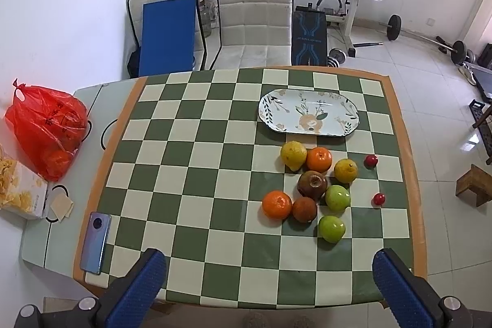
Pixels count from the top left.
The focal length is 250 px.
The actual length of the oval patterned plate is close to 277 mm.
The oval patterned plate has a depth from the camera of 671 mm.
